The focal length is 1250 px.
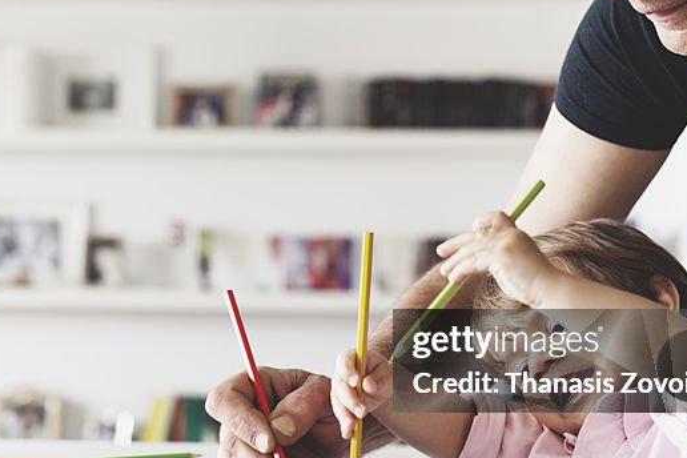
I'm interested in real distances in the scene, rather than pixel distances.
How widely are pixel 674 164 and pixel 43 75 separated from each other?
1893 millimetres

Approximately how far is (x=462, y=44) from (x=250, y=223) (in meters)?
0.86

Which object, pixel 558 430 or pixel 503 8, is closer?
pixel 558 430

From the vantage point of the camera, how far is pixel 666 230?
356 centimetres

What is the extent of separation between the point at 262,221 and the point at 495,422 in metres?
2.83

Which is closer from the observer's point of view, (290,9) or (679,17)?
(679,17)

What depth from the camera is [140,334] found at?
12.6 feet

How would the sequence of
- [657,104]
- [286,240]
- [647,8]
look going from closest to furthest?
[647,8] → [657,104] → [286,240]

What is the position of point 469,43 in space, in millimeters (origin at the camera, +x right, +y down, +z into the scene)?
(390, -578, 3902)

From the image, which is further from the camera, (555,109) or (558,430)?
(555,109)

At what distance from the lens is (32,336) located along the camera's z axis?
3853mm

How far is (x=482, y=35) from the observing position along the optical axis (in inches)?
154

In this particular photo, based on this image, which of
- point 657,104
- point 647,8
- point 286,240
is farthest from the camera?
point 286,240

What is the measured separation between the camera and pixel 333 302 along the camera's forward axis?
3.61m

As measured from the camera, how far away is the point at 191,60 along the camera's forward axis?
12.8 ft

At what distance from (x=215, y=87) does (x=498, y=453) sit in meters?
2.92

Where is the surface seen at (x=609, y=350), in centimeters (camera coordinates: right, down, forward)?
(20, 9, 97)

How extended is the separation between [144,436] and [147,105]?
3.31 feet

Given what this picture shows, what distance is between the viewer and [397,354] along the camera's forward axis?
102cm

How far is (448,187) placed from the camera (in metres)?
3.87

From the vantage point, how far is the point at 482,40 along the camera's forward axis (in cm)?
390

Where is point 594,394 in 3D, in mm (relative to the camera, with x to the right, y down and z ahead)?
(218, 144, 1107)

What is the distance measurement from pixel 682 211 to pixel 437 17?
102 cm
